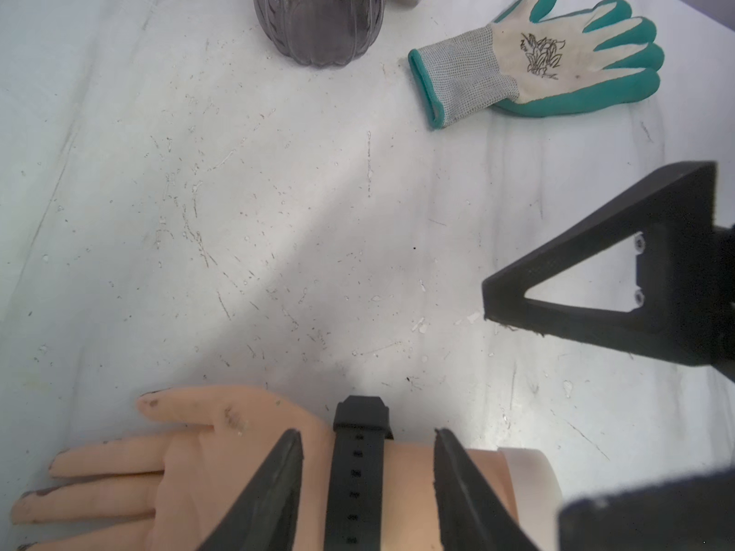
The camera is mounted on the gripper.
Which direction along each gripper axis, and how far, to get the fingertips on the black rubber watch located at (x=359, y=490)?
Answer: Left 6 millimetres, down 47 millimetres and forward 14 millimetres
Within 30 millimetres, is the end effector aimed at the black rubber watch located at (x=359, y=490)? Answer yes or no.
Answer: No
